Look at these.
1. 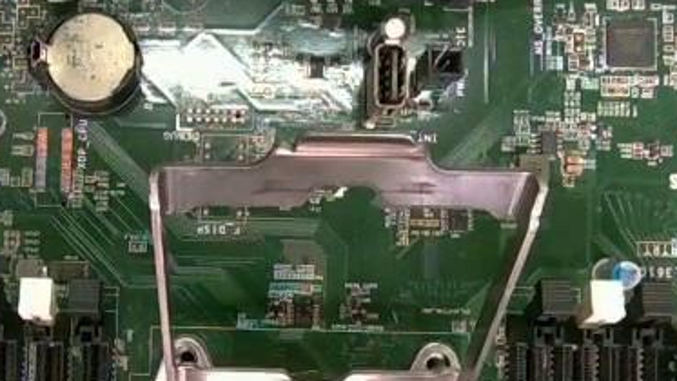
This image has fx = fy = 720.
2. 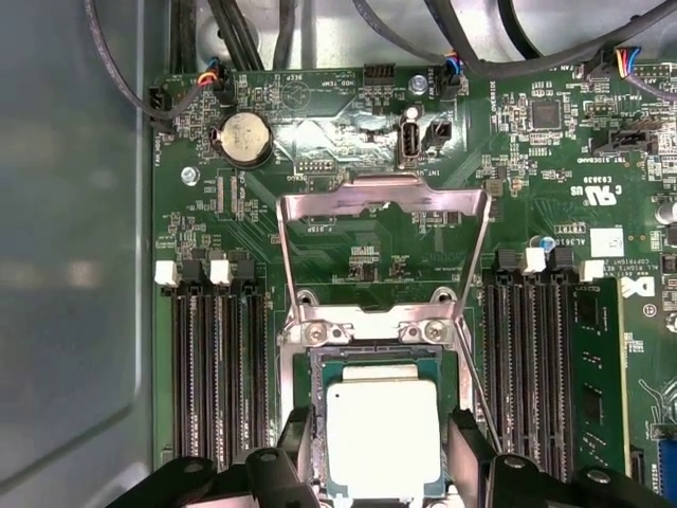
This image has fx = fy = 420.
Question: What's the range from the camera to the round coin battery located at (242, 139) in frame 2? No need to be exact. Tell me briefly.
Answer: 17 cm from the camera.

